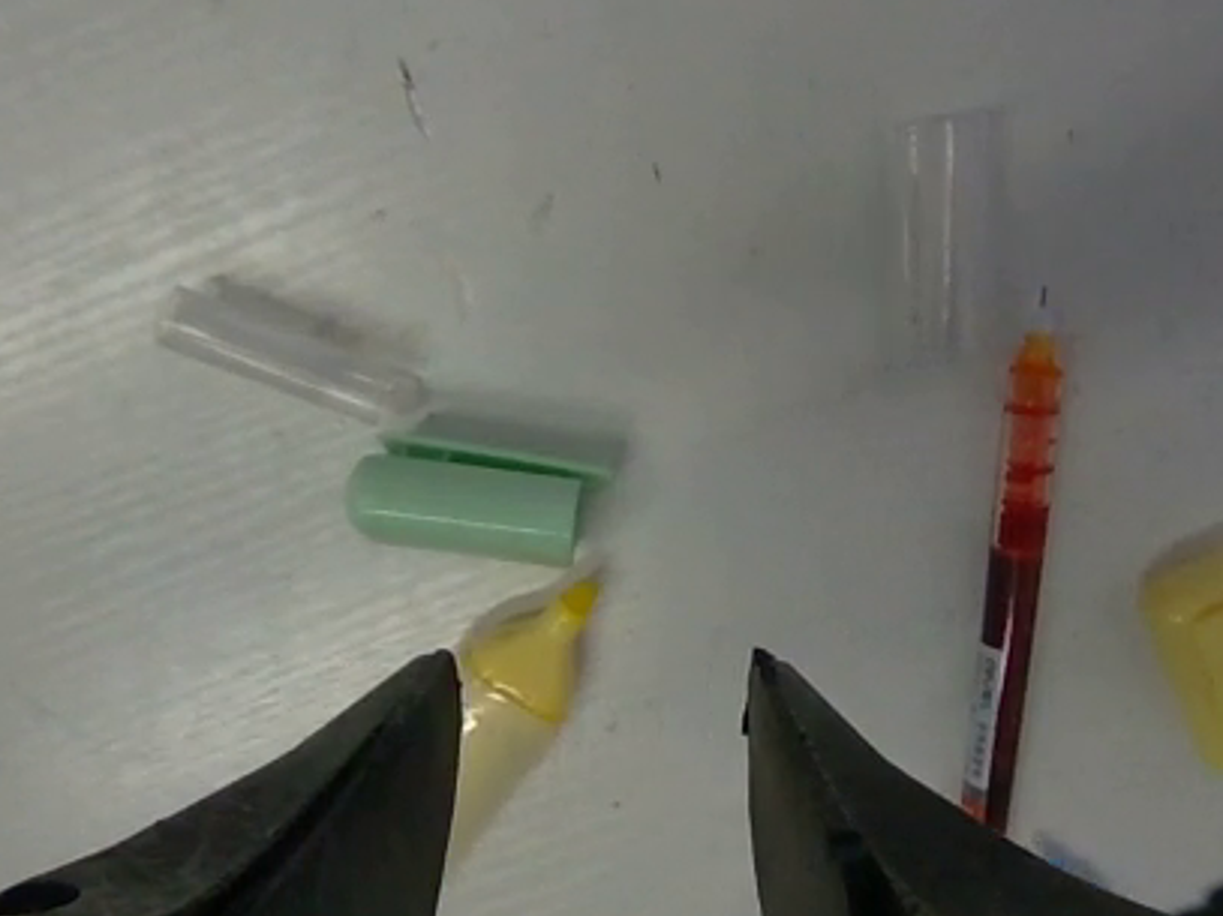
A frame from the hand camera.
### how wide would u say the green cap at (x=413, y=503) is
0.015m

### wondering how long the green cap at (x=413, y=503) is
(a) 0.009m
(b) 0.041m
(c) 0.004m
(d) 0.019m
b

